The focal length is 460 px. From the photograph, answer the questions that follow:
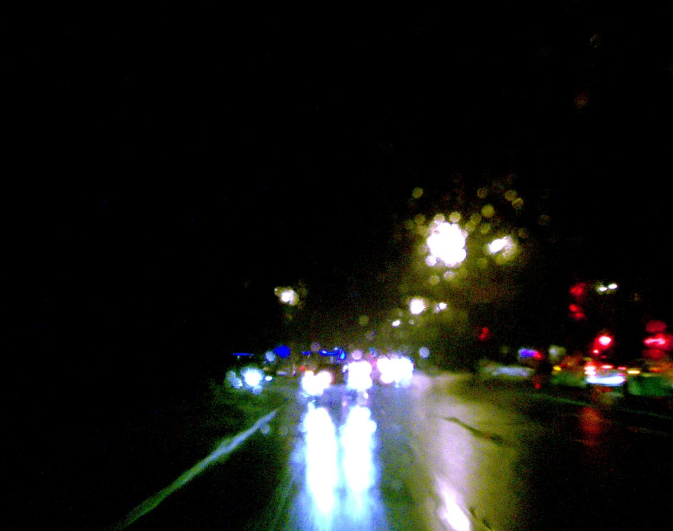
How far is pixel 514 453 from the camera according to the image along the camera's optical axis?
7459 millimetres

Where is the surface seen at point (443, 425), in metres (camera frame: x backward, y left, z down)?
(-11.01, -2.72, 3.98)

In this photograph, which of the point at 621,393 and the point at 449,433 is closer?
the point at 449,433

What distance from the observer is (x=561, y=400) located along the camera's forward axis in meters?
15.8

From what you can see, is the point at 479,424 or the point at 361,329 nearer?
the point at 479,424

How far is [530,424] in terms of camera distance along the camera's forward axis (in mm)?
10894

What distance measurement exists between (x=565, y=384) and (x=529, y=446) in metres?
15.7

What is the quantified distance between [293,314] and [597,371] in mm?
28435

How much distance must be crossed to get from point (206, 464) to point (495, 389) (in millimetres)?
19537

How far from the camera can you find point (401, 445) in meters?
8.55

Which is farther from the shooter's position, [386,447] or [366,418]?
[366,418]

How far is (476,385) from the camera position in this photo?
2664 cm

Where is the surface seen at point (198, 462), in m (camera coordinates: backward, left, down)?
(-6.72, 2.17, 3.02)

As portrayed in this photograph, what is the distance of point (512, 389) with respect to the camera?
20.7m

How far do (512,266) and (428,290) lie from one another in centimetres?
537

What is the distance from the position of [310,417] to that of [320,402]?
4364 millimetres

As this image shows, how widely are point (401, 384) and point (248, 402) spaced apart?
16.3 metres

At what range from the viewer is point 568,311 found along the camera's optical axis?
3818 cm

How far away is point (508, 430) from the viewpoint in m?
9.80

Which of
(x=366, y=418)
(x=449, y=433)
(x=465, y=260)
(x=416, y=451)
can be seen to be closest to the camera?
(x=416, y=451)

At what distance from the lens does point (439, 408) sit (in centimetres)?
1490

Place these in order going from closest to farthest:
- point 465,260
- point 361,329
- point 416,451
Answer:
point 416,451, point 465,260, point 361,329

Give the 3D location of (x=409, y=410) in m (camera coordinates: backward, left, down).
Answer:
(-14.75, -2.48, 4.79)
